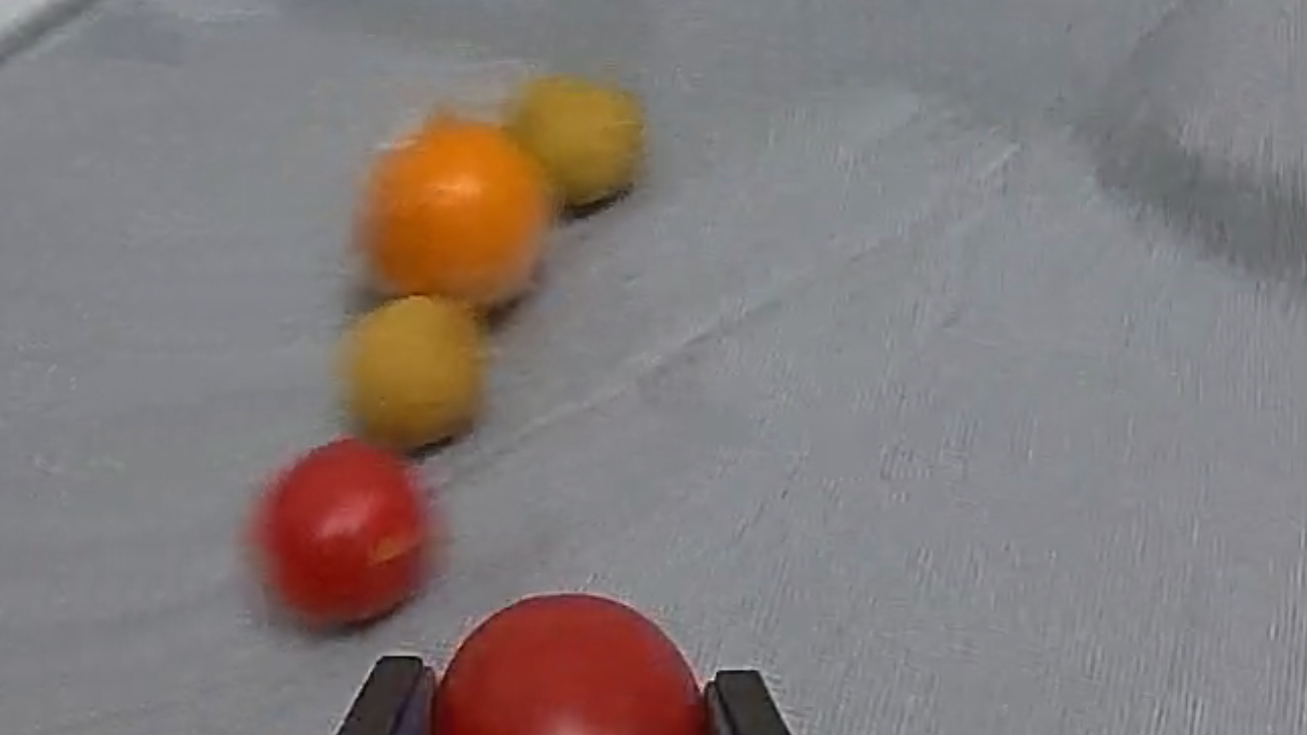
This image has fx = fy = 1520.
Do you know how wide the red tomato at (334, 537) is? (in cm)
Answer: Around 2.9 cm across.
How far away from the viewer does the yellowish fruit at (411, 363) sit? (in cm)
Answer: Estimated at 26.1 cm.
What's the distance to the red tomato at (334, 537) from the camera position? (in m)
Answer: That's 0.232 m.
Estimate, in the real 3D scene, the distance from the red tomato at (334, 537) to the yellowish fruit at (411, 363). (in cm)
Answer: Roughly 4.0 cm.
